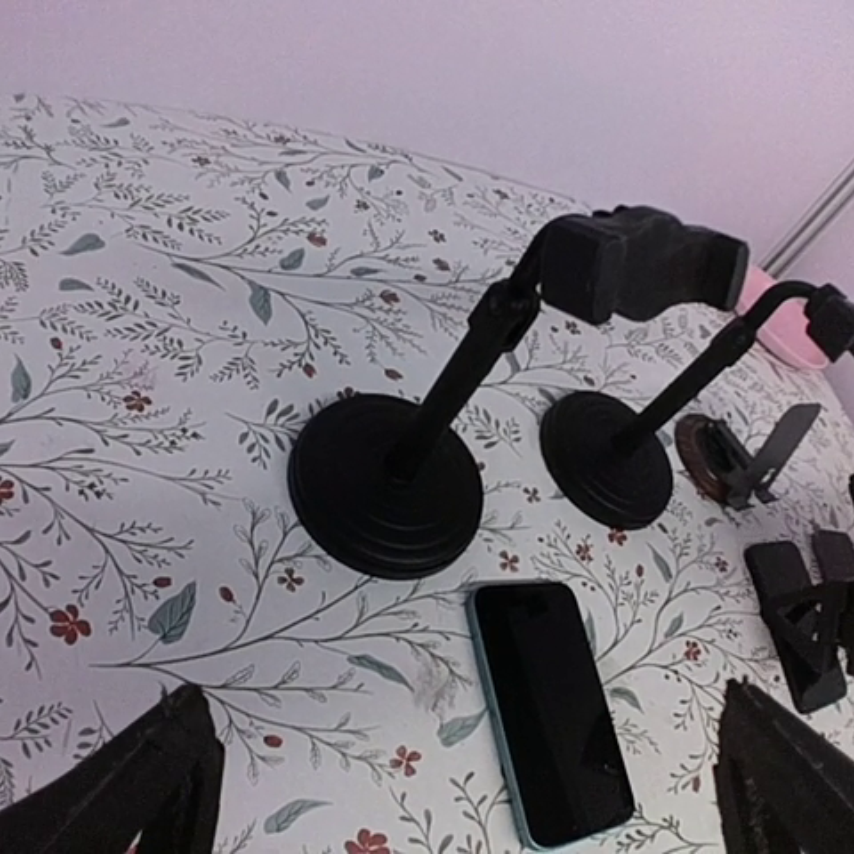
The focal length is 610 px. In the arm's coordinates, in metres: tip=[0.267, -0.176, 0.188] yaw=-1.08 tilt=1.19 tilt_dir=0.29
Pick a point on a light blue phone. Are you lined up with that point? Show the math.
Light blue phone: at (550, 712)
Spot straight below the gripper: (271, 785)
Error right in the picture ≈ 0.136 m
Error up in the picture ≈ 0.049 m
Picture right, in the arm's axes = (cos(yaw), sin(yaw)) = (cos(-1.08), sin(-1.08)) = (0.471, -0.882)
Picture up, in the arm's axes = (-sin(yaw), cos(yaw)) = (0.882, 0.471)
Move = error right * picture right + error up * picture up = 0.136 * (0.471, -0.882) + 0.049 * (0.882, 0.471) = (0.107, -0.097) m
Goal = tip + move = (0.267, -0.176) + (0.107, -0.097) = (0.374, -0.273) m
Distance to move = sqrt(0.107^2 + (-0.097)^2) = 0.144 m
Lined up (within 0.02 m)? 0.144 >= 0.02, so no
